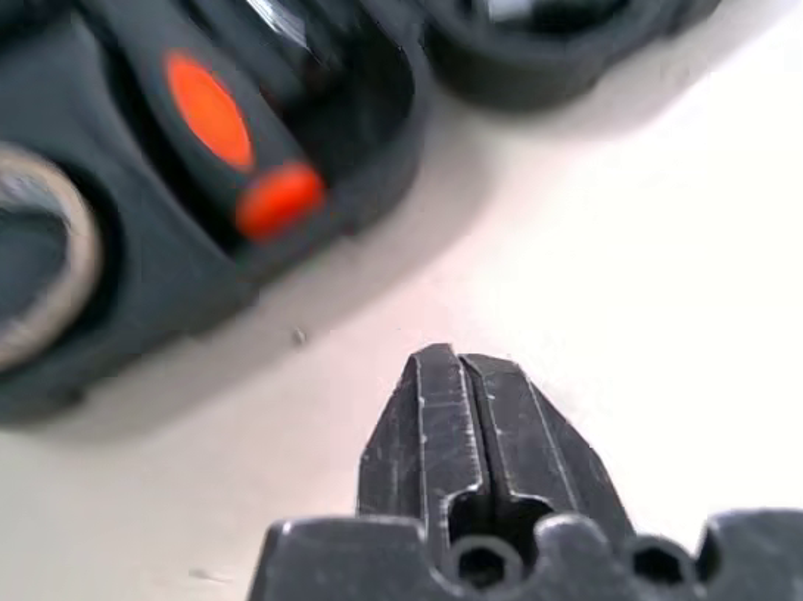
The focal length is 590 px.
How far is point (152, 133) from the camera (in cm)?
13.8
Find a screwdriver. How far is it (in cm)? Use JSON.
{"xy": [233, 146], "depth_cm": 13.3}
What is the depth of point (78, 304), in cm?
12.2
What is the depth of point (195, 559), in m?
0.131
